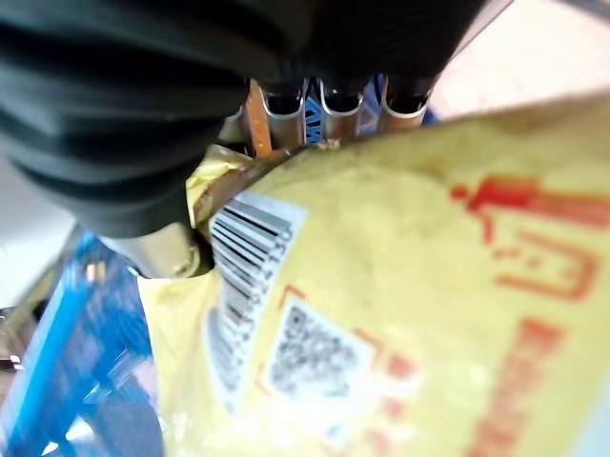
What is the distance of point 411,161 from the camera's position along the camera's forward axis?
0.065 meters

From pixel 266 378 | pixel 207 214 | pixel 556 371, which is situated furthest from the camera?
pixel 207 214

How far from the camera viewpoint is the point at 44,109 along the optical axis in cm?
4.3

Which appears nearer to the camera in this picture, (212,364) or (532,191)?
(532,191)

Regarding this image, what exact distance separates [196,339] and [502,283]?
0.084 meters

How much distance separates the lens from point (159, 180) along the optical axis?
0.198 ft

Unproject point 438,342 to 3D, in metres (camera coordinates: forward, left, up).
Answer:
(0.052, -0.026, -0.017)

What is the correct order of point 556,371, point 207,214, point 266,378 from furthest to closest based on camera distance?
point 207,214 → point 266,378 → point 556,371

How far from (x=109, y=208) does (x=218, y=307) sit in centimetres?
4.1

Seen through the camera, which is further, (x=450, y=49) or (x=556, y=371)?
(x=450, y=49)

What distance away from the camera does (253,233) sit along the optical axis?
81 mm

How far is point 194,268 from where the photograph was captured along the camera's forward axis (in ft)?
0.318

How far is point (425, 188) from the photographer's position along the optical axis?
6.0cm

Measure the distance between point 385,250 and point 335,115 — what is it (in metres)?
0.084

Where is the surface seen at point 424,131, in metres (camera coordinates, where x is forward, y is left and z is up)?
(0.070, -0.031, 0.026)

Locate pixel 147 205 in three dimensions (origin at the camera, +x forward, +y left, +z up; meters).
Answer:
(0.064, 0.030, 0.008)

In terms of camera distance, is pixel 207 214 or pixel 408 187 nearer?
pixel 408 187

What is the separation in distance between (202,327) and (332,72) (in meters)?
0.081

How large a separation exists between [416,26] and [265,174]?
51 mm

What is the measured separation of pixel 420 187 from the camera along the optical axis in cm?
6.1

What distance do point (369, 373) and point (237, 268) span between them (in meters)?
0.043

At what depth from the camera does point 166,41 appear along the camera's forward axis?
0.041 metres

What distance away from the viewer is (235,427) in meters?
0.074
